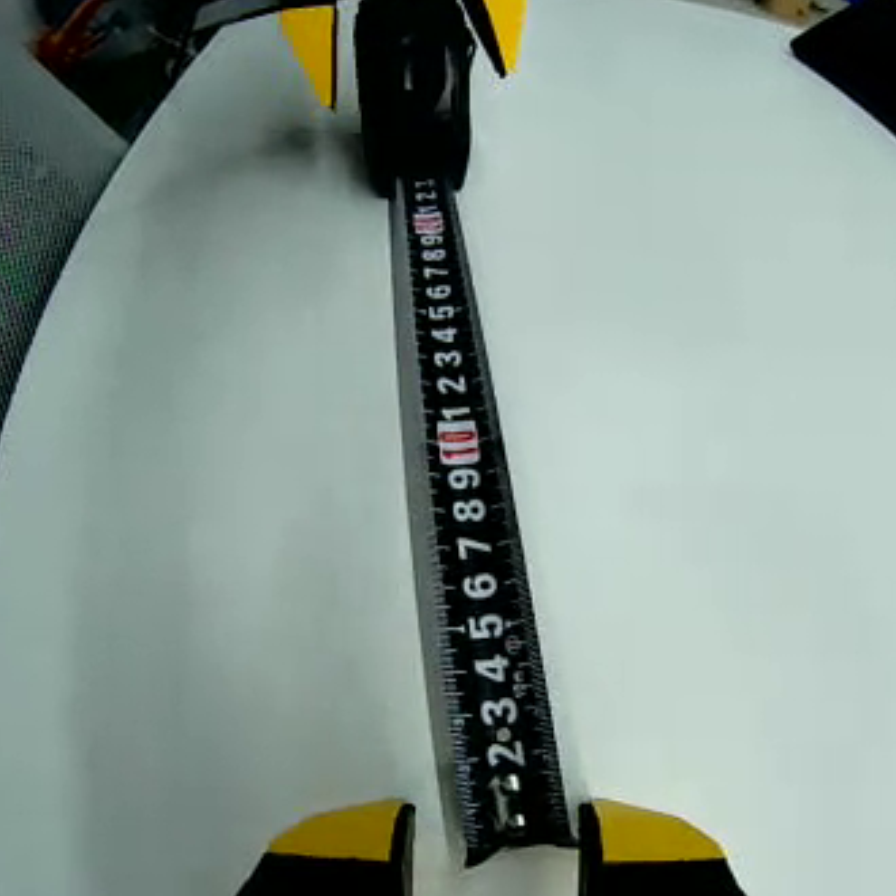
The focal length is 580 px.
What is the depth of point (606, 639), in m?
0.14
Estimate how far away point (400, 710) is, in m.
0.13
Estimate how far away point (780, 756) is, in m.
0.13
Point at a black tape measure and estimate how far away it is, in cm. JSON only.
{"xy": [479, 628], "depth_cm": 14.0}
